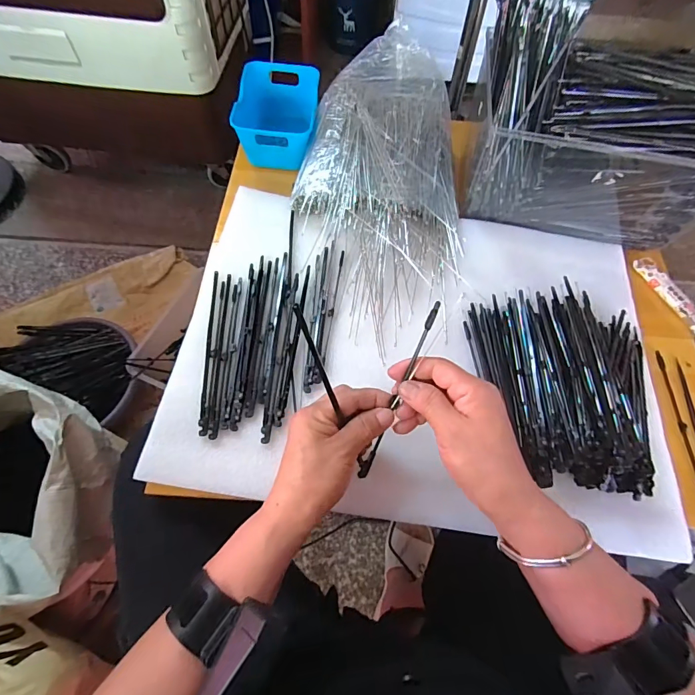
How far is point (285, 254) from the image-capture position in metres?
0.47

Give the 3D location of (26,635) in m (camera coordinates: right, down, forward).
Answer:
(-0.344, 0.308, 0.422)

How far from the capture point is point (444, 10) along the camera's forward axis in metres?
1.19

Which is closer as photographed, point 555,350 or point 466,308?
point 555,350

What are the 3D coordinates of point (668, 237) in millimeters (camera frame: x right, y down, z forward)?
(414, -141, 509)

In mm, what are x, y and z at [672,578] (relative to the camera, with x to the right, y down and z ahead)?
(460, 327, 557)

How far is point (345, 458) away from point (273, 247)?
287 millimetres

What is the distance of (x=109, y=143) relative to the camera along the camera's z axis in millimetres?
1124

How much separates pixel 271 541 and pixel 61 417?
0.32 meters

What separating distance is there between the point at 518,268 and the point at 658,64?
24.5cm

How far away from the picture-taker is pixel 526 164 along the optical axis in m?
0.47

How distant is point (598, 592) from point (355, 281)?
0.35 metres

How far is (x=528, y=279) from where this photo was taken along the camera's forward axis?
18.66 inches

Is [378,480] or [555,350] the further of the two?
[555,350]

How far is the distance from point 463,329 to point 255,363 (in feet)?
0.77

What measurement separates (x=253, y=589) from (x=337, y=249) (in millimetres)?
350

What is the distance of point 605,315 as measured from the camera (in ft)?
1.52

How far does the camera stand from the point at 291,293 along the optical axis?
1.460 feet

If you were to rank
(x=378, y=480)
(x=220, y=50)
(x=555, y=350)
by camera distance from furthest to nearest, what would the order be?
1. (x=220, y=50)
2. (x=555, y=350)
3. (x=378, y=480)

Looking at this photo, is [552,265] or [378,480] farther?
[552,265]

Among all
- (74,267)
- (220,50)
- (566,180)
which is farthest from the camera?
(74,267)

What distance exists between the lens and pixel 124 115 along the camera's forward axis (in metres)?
1.05

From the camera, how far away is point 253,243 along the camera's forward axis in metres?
0.48
